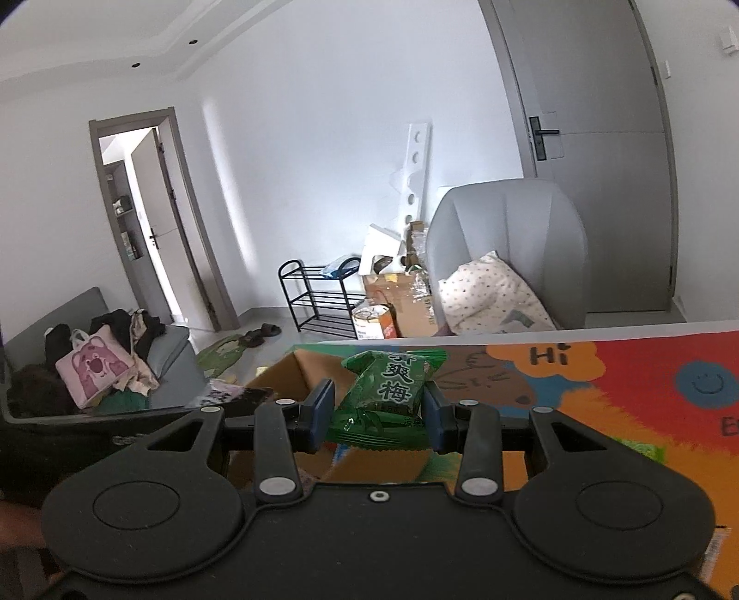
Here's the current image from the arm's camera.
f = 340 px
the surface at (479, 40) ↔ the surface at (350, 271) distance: 1.5 meters
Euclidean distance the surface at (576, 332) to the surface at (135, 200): 4.1 meters
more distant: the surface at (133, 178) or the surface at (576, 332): The surface at (133, 178)
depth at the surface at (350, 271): 2.0 meters
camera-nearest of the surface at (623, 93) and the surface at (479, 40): The surface at (623, 93)
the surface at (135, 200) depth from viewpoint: 3.0 meters
